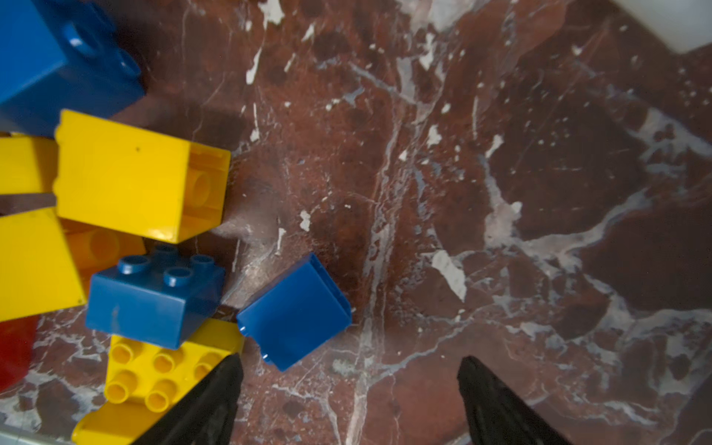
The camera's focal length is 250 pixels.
### If the yellow lego @ (139, 181) is towed to the left on screen, is it being pulled toward the small blue plastic brick @ (297, 314)?
no

### For someone standing across from the camera and looking straight back at it, is the small blue plastic brick @ (297, 314) to the right or left of the yellow lego @ (139, 181)?
left

